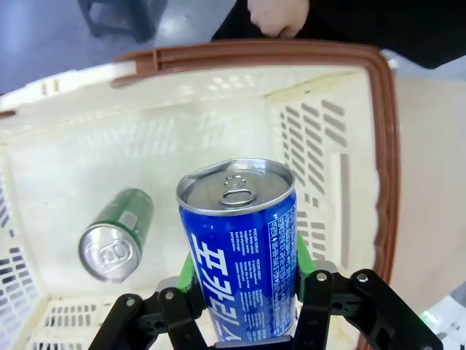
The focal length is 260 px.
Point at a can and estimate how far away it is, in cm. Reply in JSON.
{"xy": [237, 202], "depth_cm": 9.8}
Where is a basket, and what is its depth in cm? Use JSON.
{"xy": [146, 118], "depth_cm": 29.8}
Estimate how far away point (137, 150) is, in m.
0.303
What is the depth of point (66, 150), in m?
0.282
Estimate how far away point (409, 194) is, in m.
0.407
